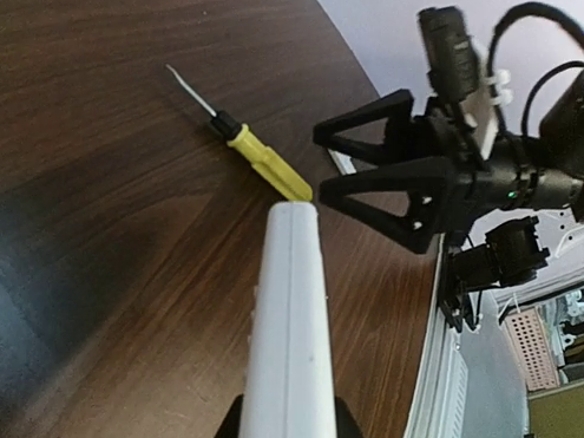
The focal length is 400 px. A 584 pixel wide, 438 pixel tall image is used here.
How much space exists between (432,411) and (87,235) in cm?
37.5

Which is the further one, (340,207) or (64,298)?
(340,207)

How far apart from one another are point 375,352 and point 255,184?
0.178 metres

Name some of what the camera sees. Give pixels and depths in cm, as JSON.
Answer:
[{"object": "screwdriver", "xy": [251, 149], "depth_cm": 27.2}, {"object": "remote", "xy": [287, 350], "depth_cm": 7.5}]

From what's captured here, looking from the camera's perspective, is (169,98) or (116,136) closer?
(116,136)

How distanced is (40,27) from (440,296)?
1.678ft

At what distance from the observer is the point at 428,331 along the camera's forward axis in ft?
1.424

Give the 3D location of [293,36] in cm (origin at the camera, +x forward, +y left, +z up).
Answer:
(44.8, -0.2, 22.2)

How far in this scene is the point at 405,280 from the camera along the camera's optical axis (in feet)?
1.421

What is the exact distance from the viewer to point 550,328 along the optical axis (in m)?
0.828

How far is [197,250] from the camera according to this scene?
219mm

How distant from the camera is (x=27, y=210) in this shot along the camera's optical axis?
0.484 ft

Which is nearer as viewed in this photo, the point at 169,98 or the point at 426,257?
the point at 169,98

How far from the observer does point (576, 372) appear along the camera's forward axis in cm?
251.5

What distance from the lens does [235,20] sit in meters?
0.352

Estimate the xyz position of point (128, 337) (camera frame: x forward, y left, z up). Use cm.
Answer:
(16.6, 7.5, -5.4)

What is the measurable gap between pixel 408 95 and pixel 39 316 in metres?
0.268

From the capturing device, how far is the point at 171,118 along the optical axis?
0.239 metres
